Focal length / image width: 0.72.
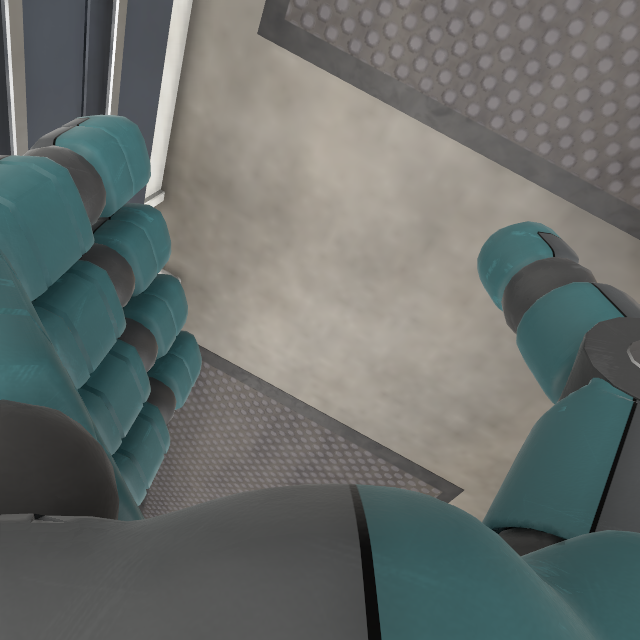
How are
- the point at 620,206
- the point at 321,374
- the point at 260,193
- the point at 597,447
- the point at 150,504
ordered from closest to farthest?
the point at 597,447 < the point at 620,206 < the point at 260,193 < the point at 321,374 < the point at 150,504

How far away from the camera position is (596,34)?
0.631 m

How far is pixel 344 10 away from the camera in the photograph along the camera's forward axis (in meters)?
0.707

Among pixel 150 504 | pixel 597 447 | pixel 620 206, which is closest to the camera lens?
pixel 597 447

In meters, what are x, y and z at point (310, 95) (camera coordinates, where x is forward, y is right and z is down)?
(0.801, -0.016, -0.382)

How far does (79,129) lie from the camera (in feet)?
0.421

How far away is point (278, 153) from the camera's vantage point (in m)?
0.878

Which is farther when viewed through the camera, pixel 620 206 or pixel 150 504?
pixel 150 504

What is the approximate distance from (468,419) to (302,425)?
1.454 ft

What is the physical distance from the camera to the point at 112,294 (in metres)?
0.131

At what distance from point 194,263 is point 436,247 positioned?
554 millimetres

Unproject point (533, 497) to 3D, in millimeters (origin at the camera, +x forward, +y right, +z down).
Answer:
(85, 38, 32)

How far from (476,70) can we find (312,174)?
322mm

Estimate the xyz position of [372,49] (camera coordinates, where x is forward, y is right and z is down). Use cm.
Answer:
(72.4, 8.1, -41.6)

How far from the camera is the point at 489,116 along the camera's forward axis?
2.381 feet

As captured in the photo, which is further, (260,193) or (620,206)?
(260,193)

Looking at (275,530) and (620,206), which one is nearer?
(275,530)

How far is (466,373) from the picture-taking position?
1028 millimetres

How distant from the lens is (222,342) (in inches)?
47.99

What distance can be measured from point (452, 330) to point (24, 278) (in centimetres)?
94.0

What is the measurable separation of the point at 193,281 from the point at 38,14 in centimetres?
66.7

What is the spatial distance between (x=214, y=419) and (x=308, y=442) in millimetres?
298

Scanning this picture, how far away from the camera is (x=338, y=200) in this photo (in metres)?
0.893
